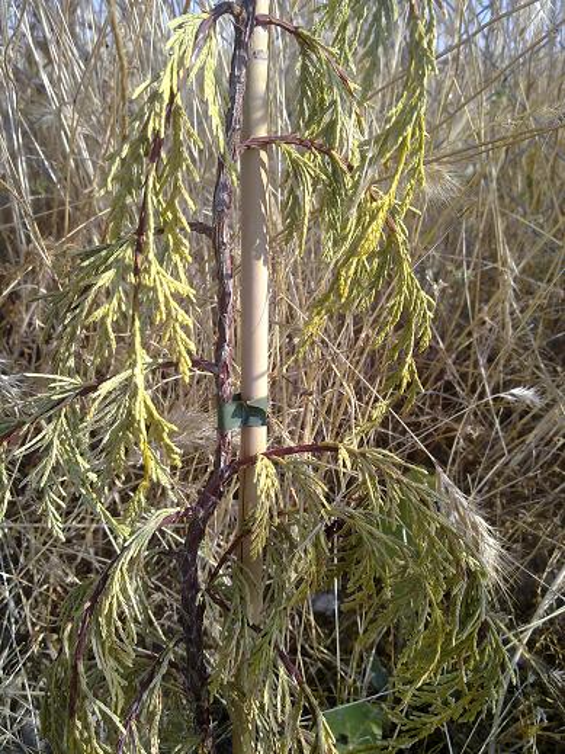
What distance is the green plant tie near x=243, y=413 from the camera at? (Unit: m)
1.076 metres
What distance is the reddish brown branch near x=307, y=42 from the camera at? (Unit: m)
1.018 metres
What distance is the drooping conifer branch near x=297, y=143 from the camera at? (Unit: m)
1.024 metres
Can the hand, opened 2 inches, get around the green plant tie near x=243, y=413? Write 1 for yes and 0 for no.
1
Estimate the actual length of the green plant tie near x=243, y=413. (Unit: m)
0.038 metres
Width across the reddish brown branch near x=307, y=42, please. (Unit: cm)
0.7 centimetres
